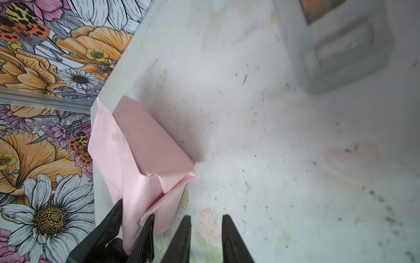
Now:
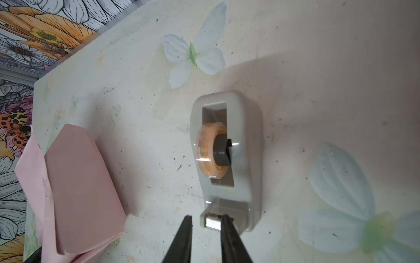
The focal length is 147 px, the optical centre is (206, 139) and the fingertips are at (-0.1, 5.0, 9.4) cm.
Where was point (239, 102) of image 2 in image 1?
out of view
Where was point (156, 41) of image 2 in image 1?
out of view
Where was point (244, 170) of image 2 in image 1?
out of view
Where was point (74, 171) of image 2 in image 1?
[137, 126]
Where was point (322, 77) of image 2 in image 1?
out of view
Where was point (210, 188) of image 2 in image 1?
[302, 44]
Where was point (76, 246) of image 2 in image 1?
[156, 170]
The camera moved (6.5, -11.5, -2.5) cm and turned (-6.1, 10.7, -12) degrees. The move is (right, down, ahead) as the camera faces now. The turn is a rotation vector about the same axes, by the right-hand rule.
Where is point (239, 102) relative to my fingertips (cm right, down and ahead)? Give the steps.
Same point in image 1: out of view, so can't triangulate
Depth ≈ 11.2 cm
Right of the camera ≈ 2.6 cm
Down from the camera ≈ -2.6 cm
Offset = (right, down, depth) - fingertips = (2.6, -2.6, 11.2) - (-0.1, 5.0, 9.4) = (2.7, -7.6, 1.8) cm
If I closed now, would that point be between the fingertips? no
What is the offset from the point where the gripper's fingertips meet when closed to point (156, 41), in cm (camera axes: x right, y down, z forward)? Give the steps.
Same point in image 1: out of view, so can't triangulate
Depth ≈ 23.6 cm
Right of the camera ≈ -8.0 cm
Down from the camera ≈ -14.7 cm
Offset = (right, down, depth) - fingertips = (-8.0, -14.7, 23.6) - (-0.1, 5.0, 9.4) = (-7.9, -19.7, 14.2) cm
If I closed now, would that point be between the fingertips? no
